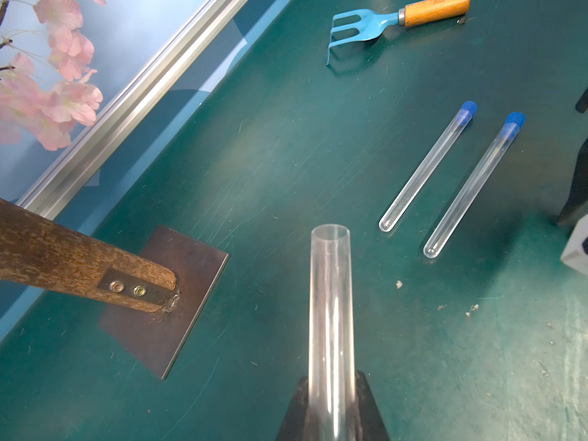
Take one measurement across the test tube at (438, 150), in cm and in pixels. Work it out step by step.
Physical size ≈ 15.9 cm
Opposite edges: (382, 230), (473, 102)
Apparent size = √((473 - 382)² + (230 - 102)²) = 157 px
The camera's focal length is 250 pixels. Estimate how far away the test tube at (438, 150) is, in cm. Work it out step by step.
Distance from the camera = focal length × physical size / apparent size = 250 × 15.9 / 157 = 25.3 cm
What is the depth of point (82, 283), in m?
0.21
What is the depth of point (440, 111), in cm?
27.8
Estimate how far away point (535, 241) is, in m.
0.20
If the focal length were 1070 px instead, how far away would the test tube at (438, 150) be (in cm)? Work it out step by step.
Distance from the camera = focal length × physical size / apparent size = 1070 × 15.9 / 157 = 108.4 cm
